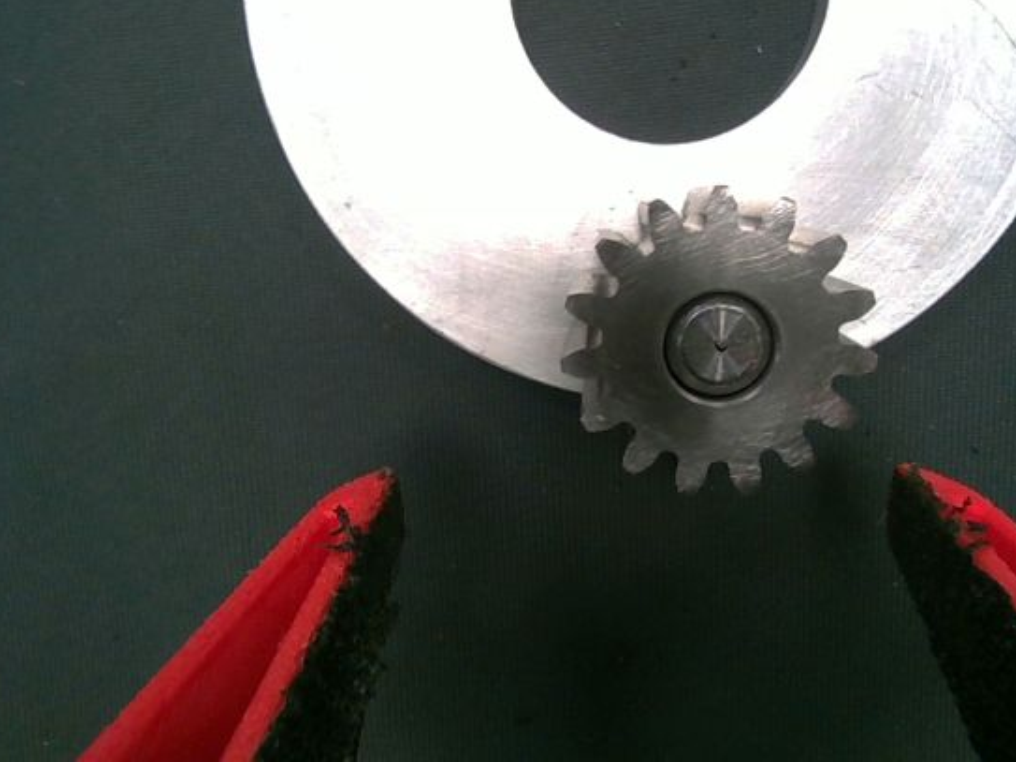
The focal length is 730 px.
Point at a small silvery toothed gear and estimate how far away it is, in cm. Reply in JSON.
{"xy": [713, 349], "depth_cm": 9.6}
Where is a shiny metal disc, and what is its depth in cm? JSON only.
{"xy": [925, 115], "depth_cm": 11.7}
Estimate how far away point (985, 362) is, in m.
0.131
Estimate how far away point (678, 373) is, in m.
0.098
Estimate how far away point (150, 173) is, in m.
0.128
